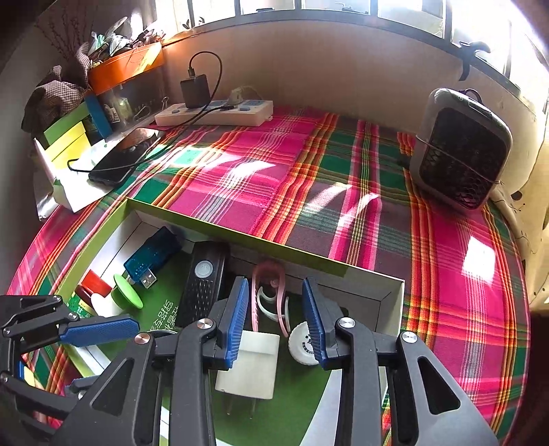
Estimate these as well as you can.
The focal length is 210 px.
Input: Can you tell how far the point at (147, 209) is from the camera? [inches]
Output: 7 in
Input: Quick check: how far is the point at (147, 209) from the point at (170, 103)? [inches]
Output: 21 in
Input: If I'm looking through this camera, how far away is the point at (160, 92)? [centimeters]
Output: 45 cm
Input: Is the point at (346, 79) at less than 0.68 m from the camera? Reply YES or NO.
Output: YES
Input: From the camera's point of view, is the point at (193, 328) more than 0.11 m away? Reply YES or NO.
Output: NO
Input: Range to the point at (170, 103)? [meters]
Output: 0.50 m
